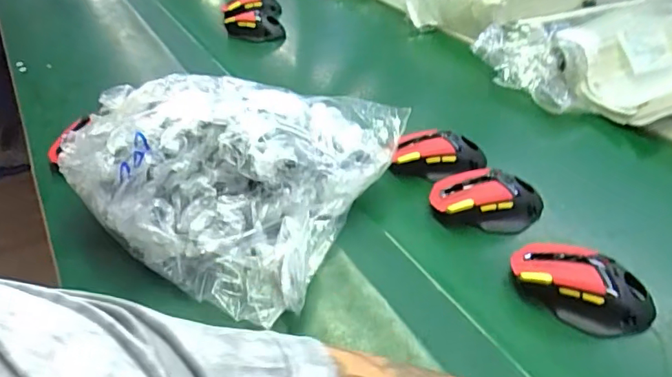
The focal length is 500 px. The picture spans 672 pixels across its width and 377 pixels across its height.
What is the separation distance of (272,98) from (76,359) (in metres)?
0.391

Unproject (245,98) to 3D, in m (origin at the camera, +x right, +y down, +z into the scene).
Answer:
(-0.096, -0.096, 0.534)

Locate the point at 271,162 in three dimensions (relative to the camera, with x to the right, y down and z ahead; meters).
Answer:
(-0.063, -0.026, 0.490)

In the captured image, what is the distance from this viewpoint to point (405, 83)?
100.3cm

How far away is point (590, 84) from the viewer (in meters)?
0.664

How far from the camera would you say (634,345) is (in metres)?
0.427

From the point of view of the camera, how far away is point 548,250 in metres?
0.462

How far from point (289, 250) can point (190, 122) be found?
0.165 m

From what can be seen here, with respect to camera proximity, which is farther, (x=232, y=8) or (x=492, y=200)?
(x=232, y=8)

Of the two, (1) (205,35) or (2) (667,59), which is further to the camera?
(1) (205,35)

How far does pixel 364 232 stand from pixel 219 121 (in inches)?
7.41

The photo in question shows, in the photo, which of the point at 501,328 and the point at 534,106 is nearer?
the point at 501,328

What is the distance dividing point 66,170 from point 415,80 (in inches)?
25.64

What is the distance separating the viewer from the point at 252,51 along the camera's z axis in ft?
3.000

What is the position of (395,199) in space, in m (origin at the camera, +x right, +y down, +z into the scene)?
(0.068, 0.012, 0.576)

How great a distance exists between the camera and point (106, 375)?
18.1 centimetres

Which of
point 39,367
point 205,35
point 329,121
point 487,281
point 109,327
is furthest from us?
point 205,35

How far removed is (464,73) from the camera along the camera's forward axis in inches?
30.86

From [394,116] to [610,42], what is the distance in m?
0.349

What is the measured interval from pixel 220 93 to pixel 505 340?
14.88 inches

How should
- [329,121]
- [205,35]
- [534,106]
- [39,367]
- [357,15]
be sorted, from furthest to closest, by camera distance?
[357,15], [205,35], [534,106], [329,121], [39,367]

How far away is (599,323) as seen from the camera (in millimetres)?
423

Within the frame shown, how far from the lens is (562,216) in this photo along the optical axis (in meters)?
0.735
